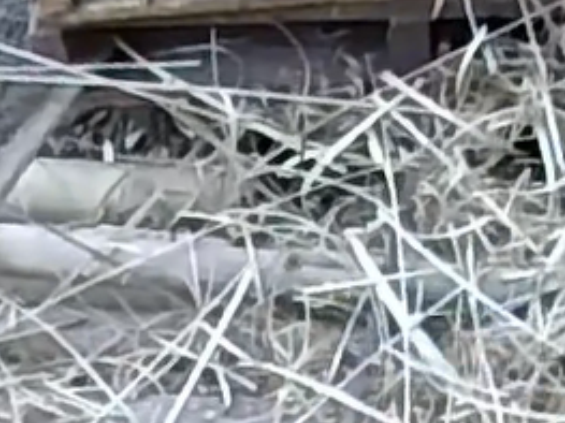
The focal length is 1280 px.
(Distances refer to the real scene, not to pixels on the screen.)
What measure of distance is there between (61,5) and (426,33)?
320mm

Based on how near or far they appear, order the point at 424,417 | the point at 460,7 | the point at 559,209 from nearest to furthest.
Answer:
the point at 424,417 → the point at 559,209 → the point at 460,7

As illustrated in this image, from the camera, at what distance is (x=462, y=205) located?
0.995 m

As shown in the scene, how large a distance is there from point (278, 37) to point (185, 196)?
0.180 meters

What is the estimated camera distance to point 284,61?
1202mm

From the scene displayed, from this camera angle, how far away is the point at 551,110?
107.0 centimetres

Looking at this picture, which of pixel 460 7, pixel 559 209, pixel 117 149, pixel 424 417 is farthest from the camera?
pixel 117 149

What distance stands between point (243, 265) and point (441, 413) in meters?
0.200

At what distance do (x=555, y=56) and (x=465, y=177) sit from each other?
6.49 inches

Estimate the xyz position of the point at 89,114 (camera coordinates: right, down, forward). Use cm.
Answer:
(-20.3, -10.2, 135.9)

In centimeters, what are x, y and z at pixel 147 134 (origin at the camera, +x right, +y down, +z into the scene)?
(-14.1, -8.1, 134.6)

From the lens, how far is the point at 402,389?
0.870 metres

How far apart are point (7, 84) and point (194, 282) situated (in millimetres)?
528

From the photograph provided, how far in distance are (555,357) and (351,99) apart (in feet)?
1.146

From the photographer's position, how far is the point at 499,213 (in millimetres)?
985

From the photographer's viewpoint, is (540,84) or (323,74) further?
(323,74)

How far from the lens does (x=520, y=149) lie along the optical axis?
1087 mm

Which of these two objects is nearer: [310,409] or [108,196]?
[310,409]

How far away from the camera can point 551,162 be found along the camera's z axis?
106.0 centimetres

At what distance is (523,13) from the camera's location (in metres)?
1.084

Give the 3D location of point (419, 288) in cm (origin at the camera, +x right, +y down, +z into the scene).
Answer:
(10.0, 5.6, 92.6)

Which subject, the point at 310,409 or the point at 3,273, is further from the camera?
the point at 3,273

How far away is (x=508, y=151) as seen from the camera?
42.75 inches
